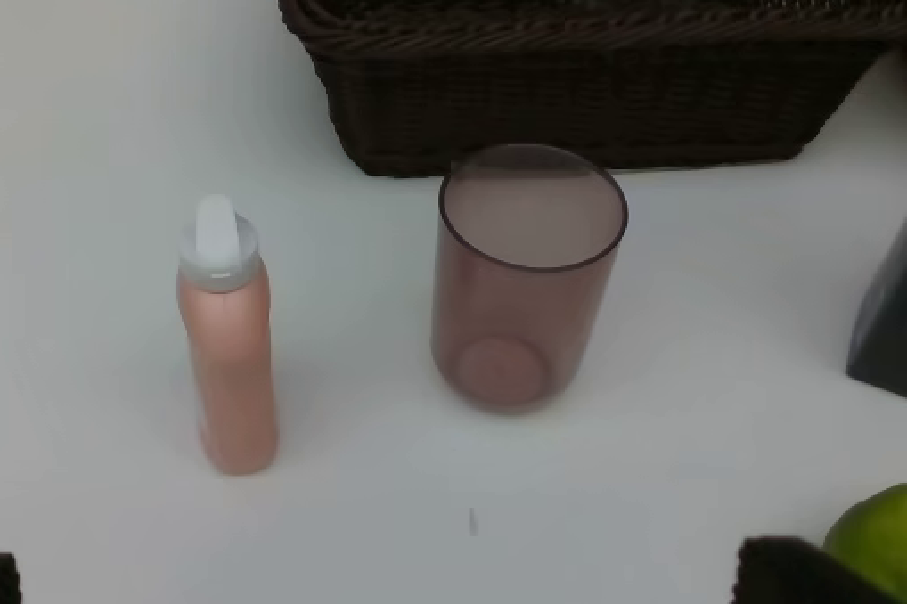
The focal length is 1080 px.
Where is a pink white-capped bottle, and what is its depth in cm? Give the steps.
Position in the image: (227, 348)
Endpoints: (187, 339), (270, 331)
Apparent size = sqrt((270 - 187)^2 + (339 - 331)^2) = 83 px
Real size ≈ 3.0 cm
Depth = focal length * real size / apparent size = 1080 * 3.0 / 83 = 39.0 cm
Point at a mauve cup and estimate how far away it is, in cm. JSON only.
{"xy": [524, 275], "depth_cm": 38.2}
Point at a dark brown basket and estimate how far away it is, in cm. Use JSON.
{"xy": [569, 95], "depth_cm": 50.3}
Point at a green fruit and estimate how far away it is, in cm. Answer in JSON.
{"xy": [875, 538], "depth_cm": 36.4}
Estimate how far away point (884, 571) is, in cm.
35.7
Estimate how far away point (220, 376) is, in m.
0.392
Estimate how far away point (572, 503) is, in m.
0.432
